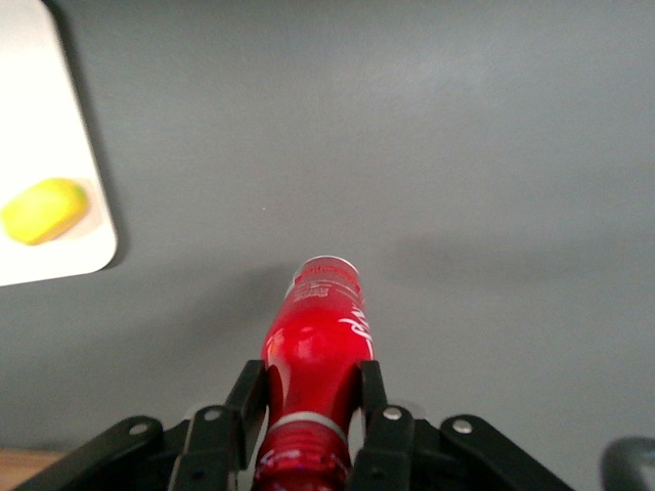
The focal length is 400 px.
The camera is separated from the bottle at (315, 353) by 141 millimetres.
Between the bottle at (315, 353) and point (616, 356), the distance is 493 millimetres.
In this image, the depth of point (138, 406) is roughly 442 millimetres.
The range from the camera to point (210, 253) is 404 millimetres.
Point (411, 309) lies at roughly 437 millimetres from the camera.
